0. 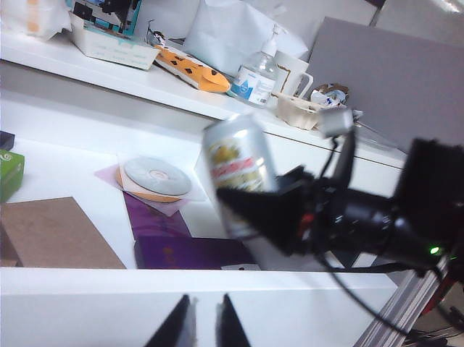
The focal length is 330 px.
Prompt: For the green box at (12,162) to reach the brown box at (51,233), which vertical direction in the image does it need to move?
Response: down

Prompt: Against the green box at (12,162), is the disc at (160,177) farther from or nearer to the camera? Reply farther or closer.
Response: farther

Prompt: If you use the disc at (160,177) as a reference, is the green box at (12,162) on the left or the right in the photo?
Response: left

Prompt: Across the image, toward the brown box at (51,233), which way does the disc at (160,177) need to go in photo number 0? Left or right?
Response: left

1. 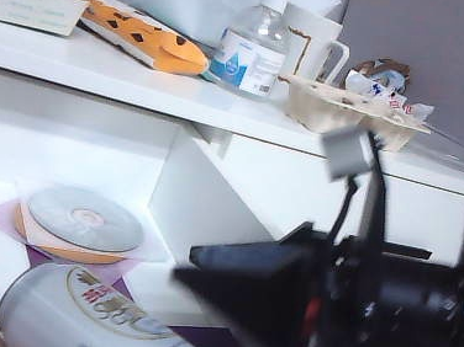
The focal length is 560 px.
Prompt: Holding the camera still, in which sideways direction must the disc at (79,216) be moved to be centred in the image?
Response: right

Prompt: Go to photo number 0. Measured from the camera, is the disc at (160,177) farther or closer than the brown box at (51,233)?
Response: farther

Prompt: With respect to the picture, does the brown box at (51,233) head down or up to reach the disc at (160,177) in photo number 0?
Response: up

